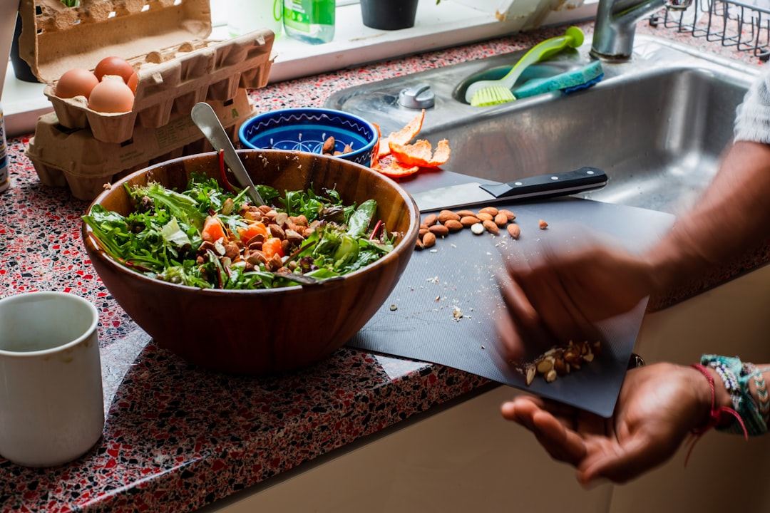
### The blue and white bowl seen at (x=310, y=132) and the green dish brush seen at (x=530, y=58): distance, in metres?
Around 0.5 meters.

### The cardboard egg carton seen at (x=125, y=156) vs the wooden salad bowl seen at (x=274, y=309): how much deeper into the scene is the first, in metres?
Just about 0.3 meters.

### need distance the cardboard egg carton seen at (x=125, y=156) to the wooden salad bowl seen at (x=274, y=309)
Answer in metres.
My estimate is 0.4 meters.

